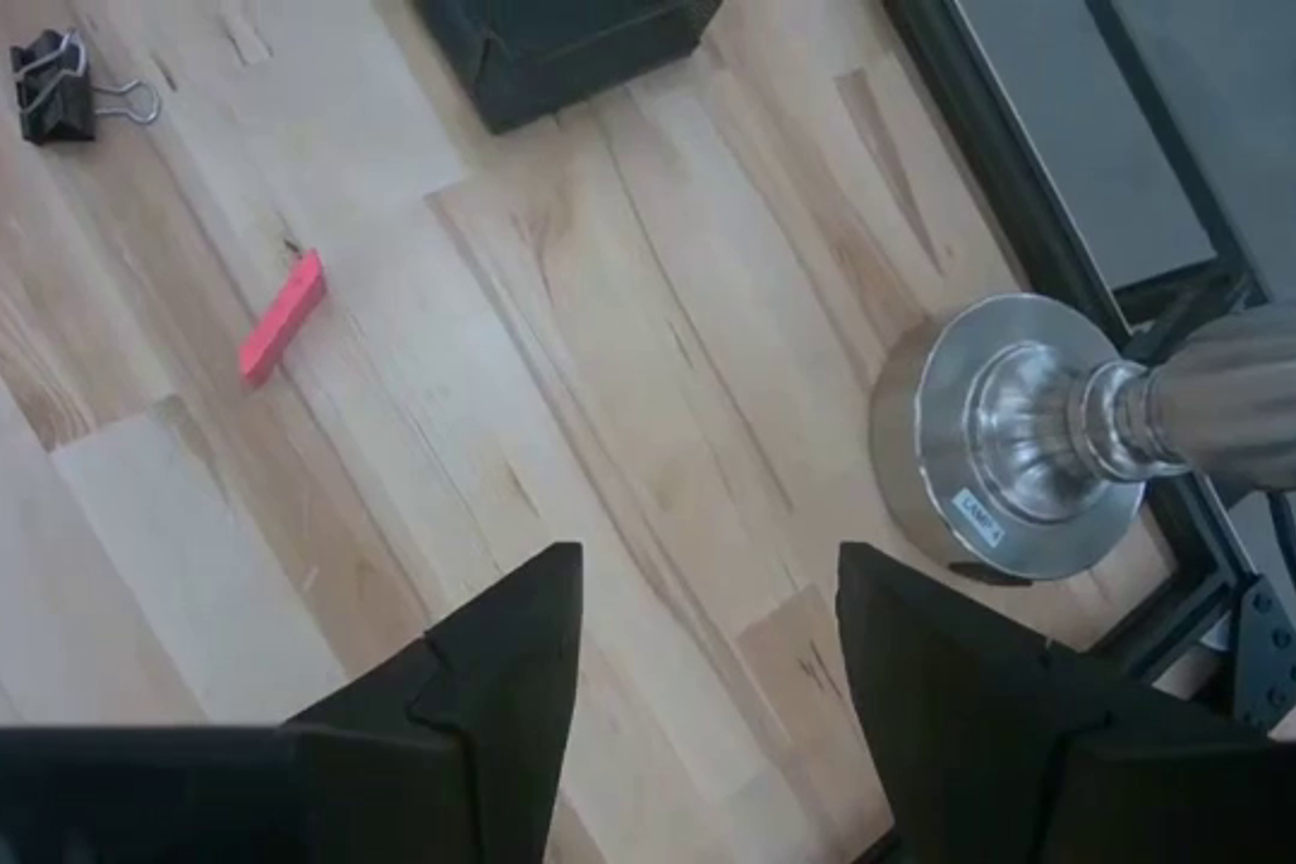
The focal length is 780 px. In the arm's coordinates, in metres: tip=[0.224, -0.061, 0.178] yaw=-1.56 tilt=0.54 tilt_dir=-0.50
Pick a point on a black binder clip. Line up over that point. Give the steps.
Black binder clip: pixel (54, 92)
Where the gripper would land: (517, 535)
Gap right in the picture ≈ -0.161 m
Gap up in the picture ≈ 0.148 m
Picture right, in the arm's axes = (cos(yaw), sin(yaw)) = (cos(-1.56), sin(-1.56)) = (0.011, -1.000)
Picture up, in the arm's axes = (-sin(yaw), cos(yaw)) = (1.000, 0.011)
Move = gap right × picture right + gap up × picture up = -0.161 × (0.011, -1.000) + 0.148 × (1.000, 0.011) = (0.146, 0.163) m
Target = tip + move = (0.224, -0.061) + (0.146, 0.163) = (0.370, 0.102) m
Distance to move = √(0.146² + 0.163²) = 0.219 m
Lined up to begin with (within 0.02 m)? 0.219 ≥ 0.02, so no
